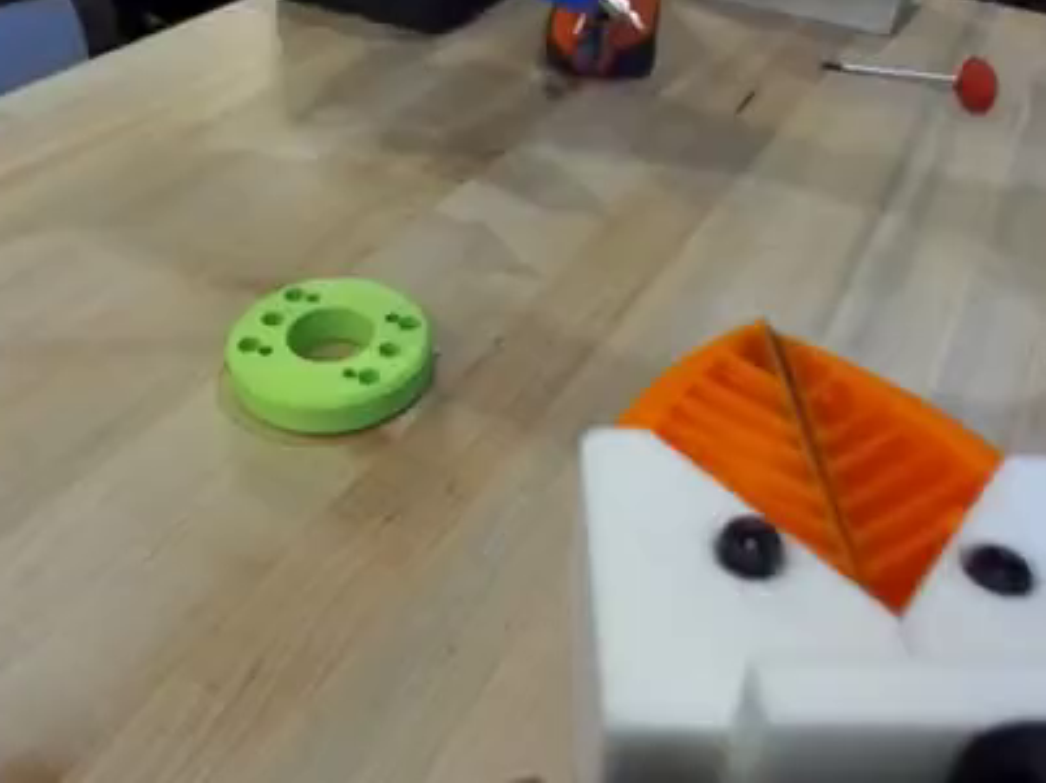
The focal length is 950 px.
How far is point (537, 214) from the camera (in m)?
0.543
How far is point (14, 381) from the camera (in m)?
0.415
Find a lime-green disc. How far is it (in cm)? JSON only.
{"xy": [329, 342], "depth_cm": 43.7}
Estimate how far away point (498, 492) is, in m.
0.377
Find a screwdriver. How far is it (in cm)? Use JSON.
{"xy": [971, 81], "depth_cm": 68.0}
